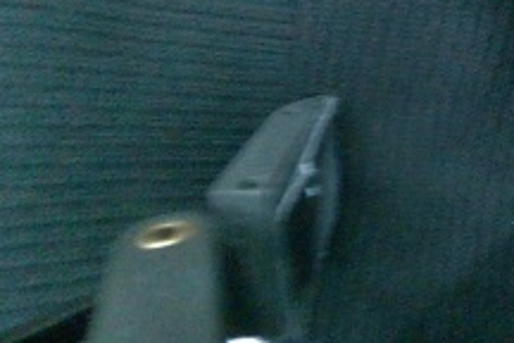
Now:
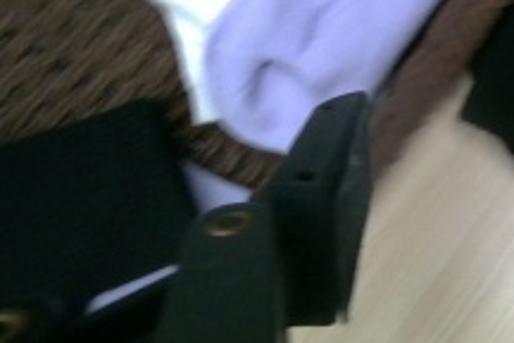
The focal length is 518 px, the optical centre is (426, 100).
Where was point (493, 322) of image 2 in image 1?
out of view
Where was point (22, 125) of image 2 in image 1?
out of view
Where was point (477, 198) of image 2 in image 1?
out of view
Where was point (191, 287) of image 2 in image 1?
on the gripper
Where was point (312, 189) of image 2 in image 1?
on the gripper
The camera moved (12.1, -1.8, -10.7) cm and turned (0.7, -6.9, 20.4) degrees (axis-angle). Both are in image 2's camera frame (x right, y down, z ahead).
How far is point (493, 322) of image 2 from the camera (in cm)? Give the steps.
In image 1: out of view, so can't triangulate
Depth ≈ 28.2 cm
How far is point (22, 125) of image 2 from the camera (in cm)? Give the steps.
In image 1: out of view, so can't triangulate
Depth ≈ 23.0 cm
